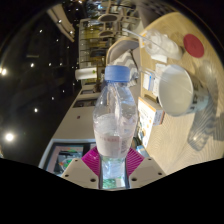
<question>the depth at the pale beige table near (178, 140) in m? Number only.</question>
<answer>0.22</answer>
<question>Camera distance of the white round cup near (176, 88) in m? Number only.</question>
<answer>0.14</answer>
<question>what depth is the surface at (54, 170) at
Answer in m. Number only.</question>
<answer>1.27</answer>
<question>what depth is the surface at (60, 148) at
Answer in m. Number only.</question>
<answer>1.67</answer>
